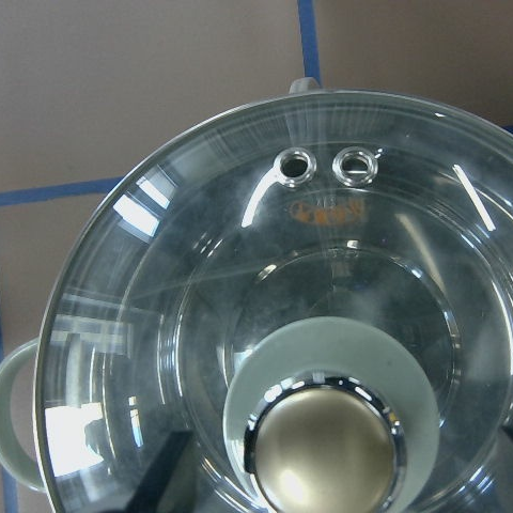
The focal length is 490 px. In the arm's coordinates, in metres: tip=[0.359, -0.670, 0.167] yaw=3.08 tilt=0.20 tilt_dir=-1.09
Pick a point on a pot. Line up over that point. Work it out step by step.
Pot: pixel (329, 347)
Going straight down, the gripper lands at: (342, 438)
Gap right in the image ≈ -0.003 m
Gap up in the image ≈ 0.031 m
Image right, in the arm's axes = (cos(yaw), sin(yaw)) = (cos(3.08), sin(3.08)) = (-0.998, 0.062)
Image up, in the arm's axes = (-sin(yaw), cos(yaw)) = (-0.062, -0.998)
Move = gap right × image right + gap up × image up = -0.003 × (-0.998, 0.062) + 0.031 × (-0.062, -0.998) = (0.001, -0.031) m
Goal = tip + move = (0.359, -0.670) + (0.001, -0.031) = (0.360, -0.701) m
Length of the move = √(0.001² + (-0.031)²) = 0.031 m
Already lined up (within 0.02 m)? 0.031 ≥ 0.02, so no
